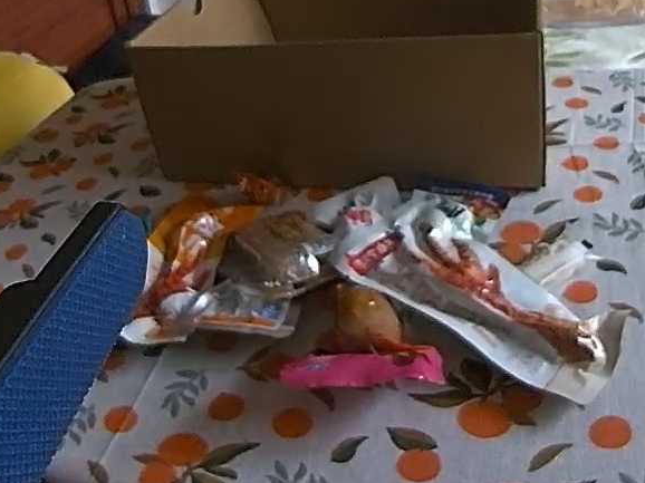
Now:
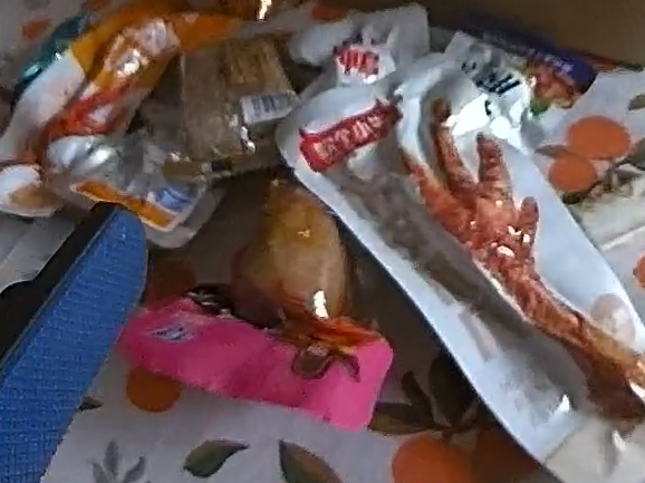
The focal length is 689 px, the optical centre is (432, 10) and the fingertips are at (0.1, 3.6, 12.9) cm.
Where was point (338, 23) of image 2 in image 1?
[333, 198]
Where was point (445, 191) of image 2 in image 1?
[443, 267]
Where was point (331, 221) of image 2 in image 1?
[382, 296]
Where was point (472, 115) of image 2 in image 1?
[444, 228]
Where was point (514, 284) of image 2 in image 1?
[497, 304]
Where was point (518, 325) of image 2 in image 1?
[505, 326]
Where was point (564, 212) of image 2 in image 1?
[513, 269]
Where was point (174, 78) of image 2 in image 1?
[235, 247]
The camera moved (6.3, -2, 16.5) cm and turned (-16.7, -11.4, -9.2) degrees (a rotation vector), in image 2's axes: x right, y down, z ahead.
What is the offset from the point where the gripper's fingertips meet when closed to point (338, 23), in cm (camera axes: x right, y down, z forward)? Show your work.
Same point in image 1: (333, 198)
Lens distortion: small
With the camera's turn undone = (333, 198) rotated by (16.7, 11.4, 9.2) degrees = (460, -14)
Shift in x = 460 − 338 = 122 px
Pixels from centre = 460 − 432 = 28 px
Depth = (focal length × move right − pixels from centre × move ahead) / shift = (689 × 6.3 − 28 × 16.5) / 122 = (4340.7 − 462) / 122 = 3878.7 / 122 = 31.8 cm
Right of the camera = (x − centre x) × depth / focal length = (338 − 432) × 31.8 / 689 = -4.3 cm
Down from the camera = (y − centre y) × depth / focal length = (23 − 10) × 31.8 / 689 = 0.6 cm
Offset = (right, down, depth) − fingertips = (-4.3, 0.6, 31.8) − (0.1, 3.6, 12.9) = (-4.4, -3.0, 18.9) cm
Between the fingers? no
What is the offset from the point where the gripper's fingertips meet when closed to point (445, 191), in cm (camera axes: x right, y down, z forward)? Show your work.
Same point in image 1: (443, 267)
Lens distortion: too large to triangulate
Estimated depth ≈ 22.1 cm
Right of the camera = (x − centre x) × depth / focal length = (445 − 432) × 22.1 / 689 = 0.4 cm
Down from the camera = (y − centre y) × depth / focal length = (191 − 10) × 22.1 / 689 = 5.8 cm
Offset = (right, down, depth) − fingertips = (0.4, 5.8, 22.1) − (0.1, 3.6, 12.9) = (0.3, 2.2, 9.2) cm
Between the fingers? no
